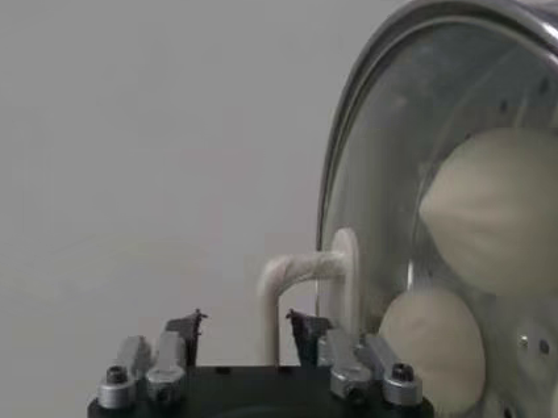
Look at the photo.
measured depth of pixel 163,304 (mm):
506
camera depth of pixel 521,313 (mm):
229
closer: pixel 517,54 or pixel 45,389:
pixel 517,54
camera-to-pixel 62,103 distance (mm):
509
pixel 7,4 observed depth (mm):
511
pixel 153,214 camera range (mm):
514
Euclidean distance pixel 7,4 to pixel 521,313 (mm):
620
